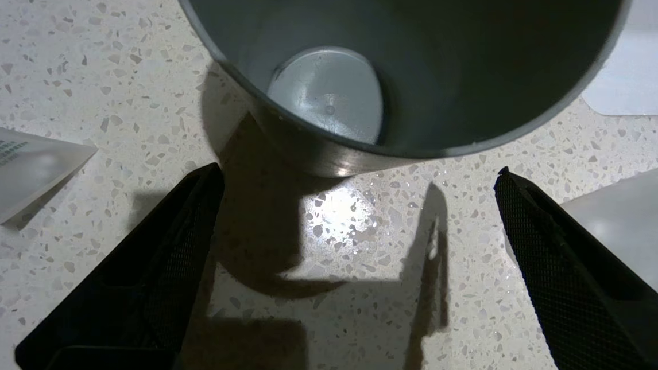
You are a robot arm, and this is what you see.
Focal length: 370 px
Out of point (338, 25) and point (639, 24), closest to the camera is point (338, 25).
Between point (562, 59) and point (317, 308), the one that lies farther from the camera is point (317, 308).
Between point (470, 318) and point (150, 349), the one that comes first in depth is point (150, 349).
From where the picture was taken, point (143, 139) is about 15.5 cm away.
